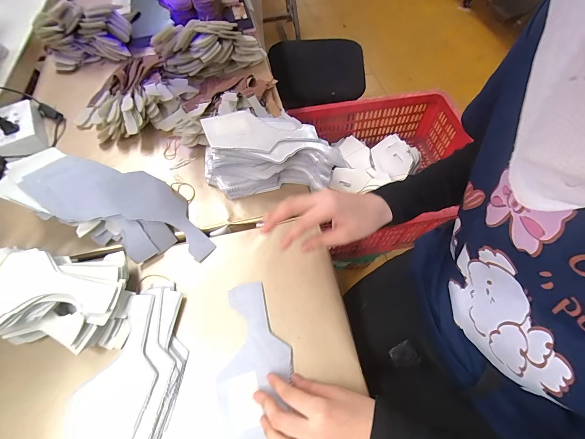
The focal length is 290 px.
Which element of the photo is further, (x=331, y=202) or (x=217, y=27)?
(x=217, y=27)

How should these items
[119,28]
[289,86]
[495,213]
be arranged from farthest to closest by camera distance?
[289,86] > [119,28] > [495,213]

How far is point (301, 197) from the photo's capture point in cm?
34.7

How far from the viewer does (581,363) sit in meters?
0.208

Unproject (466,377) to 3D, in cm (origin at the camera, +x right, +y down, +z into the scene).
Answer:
(21.7, 19.8, 35.9)

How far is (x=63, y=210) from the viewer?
1.325ft

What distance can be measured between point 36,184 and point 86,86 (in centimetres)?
39.2

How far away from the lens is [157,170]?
514mm

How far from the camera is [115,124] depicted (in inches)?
20.56

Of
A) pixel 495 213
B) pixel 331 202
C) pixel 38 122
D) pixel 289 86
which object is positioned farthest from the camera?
pixel 289 86

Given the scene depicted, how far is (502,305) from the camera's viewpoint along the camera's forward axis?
0.281 meters

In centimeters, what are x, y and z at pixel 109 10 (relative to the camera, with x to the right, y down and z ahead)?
(-41.3, -47.1, 64.8)

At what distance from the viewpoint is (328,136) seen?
3.048 feet

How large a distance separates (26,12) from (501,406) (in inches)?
52.61

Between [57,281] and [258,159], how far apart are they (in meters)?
0.303

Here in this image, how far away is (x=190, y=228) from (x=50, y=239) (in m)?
0.232

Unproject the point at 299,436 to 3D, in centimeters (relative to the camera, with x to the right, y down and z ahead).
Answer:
(0.7, 21.5, 28.4)

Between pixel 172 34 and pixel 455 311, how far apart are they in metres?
0.694

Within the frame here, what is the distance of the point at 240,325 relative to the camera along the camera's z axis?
0.379 m

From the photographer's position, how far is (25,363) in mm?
361

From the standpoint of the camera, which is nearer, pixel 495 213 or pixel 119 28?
pixel 495 213

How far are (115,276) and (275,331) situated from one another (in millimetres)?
225

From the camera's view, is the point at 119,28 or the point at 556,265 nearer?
the point at 556,265
